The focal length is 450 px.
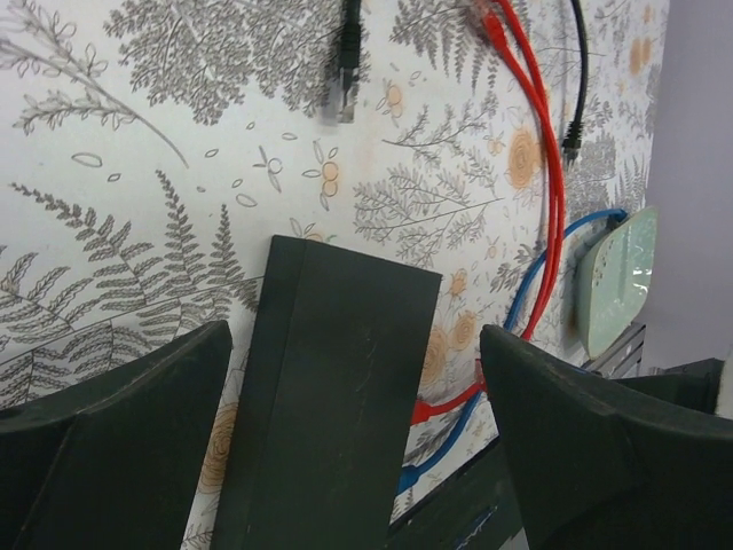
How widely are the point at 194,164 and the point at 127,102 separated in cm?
3.0

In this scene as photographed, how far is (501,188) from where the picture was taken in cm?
33.2

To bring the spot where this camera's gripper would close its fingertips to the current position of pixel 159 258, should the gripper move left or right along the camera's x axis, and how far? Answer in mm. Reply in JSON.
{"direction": "left", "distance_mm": 72}

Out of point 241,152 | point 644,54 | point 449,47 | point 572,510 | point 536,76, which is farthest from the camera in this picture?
point 644,54

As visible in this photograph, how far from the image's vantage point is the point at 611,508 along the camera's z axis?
0.07 m

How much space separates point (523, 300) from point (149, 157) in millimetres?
323

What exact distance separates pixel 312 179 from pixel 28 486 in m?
0.17

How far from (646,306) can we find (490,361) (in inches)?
26.69

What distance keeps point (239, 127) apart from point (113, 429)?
0.439ft

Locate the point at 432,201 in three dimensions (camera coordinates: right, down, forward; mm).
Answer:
(46, -48, 277)

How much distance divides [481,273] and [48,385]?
0.886 ft

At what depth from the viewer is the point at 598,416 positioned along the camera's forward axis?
0.08 m

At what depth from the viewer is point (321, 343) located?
19.5 cm

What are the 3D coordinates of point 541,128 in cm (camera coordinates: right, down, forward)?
(14.9, -12.1, 36.1)

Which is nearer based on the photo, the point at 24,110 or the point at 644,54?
the point at 24,110

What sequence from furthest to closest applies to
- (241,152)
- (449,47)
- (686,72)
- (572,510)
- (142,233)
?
(686,72), (449,47), (241,152), (142,233), (572,510)

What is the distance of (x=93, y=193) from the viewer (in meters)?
0.15

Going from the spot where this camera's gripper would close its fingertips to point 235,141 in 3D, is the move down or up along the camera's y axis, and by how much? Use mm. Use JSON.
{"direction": "up", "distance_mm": 73}

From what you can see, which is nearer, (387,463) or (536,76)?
(387,463)

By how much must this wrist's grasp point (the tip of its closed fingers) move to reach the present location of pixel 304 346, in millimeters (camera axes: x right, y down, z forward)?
(-21, 10, 39)

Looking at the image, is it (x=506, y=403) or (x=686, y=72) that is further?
(x=686, y=72)

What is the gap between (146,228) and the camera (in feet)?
0.53

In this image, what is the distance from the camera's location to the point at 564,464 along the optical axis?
0.291ft

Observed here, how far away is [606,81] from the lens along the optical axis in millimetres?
447

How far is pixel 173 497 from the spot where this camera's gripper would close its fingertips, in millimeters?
70

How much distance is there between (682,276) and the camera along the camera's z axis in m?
0.64

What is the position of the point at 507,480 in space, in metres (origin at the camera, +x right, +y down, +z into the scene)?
(0.144, 0.193, 0.428)
